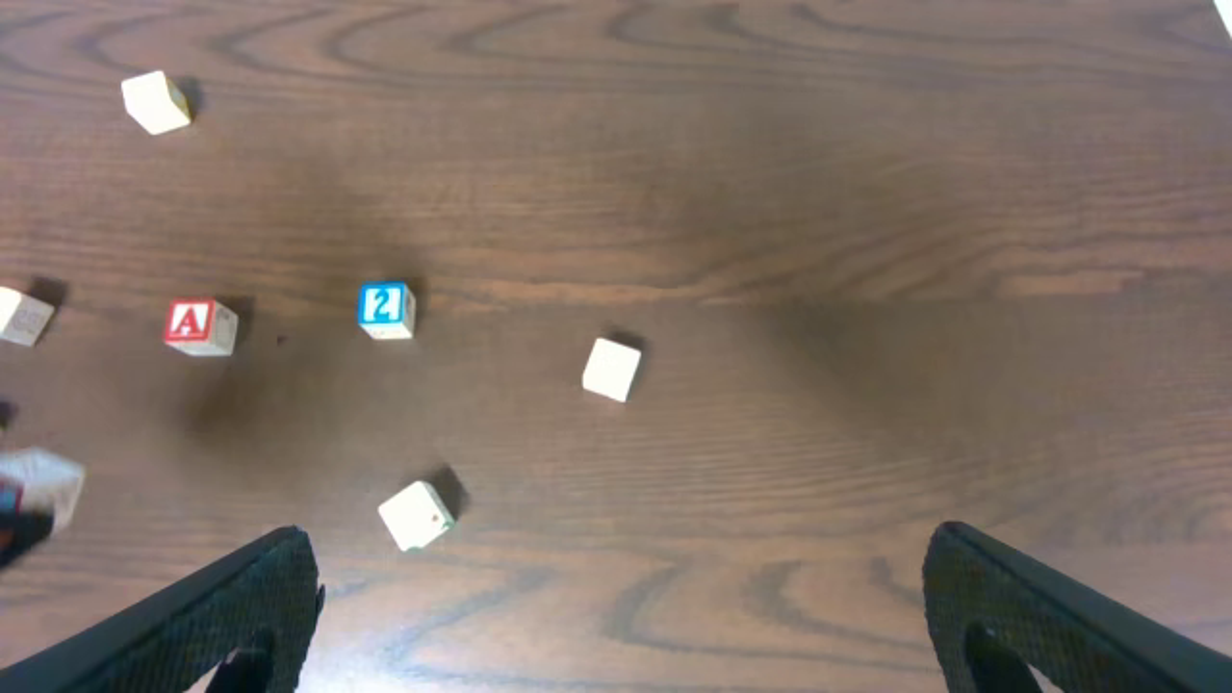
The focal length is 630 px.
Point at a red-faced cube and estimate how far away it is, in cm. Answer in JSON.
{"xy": [203, 324], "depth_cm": 41.1}
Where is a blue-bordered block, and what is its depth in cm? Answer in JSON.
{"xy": [387, 299], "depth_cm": 41.9}
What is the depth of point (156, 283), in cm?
45.2
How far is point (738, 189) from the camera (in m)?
0.491
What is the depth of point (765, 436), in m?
0.429
